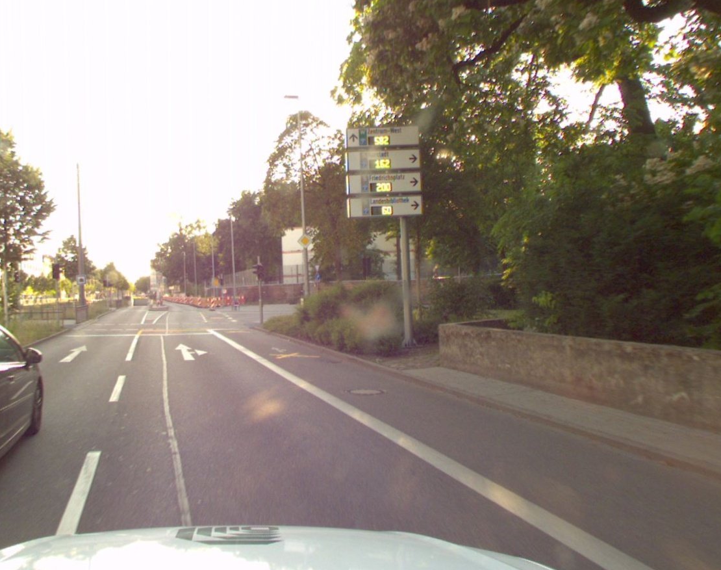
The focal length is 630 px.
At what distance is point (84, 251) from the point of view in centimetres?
4597

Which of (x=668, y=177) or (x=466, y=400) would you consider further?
(x=668, y=177)

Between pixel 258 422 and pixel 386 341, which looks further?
pixel 386 341

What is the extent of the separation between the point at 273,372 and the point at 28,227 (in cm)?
1392

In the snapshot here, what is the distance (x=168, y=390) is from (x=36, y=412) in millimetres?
3355

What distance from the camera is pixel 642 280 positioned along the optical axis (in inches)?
388

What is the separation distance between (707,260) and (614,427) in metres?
4.02

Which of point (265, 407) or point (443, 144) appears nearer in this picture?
point (265, 407)

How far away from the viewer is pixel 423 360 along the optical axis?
13.4m

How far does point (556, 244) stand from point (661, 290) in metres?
1.58

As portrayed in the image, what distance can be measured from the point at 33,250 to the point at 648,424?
1933 centimetres

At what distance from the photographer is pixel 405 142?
16018mm

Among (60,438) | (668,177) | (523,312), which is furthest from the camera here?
(523,312)

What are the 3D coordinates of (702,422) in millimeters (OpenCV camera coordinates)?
(3232, 1343, 7130)

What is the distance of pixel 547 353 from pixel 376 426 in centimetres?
311

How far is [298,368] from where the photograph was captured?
43.4 ft

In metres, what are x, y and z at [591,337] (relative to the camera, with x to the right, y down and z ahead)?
(3.16, 0.75, 10.03)

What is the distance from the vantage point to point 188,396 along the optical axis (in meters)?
9.17

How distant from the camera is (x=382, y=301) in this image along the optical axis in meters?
18.1

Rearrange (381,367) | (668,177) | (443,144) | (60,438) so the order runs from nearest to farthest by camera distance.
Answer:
(60,438) < (668,177) < (381,367) < (443,144)

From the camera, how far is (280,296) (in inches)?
2667

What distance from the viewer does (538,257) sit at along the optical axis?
11222mm

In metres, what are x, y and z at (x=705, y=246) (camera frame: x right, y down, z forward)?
(4.35, -0.49, 9.53)
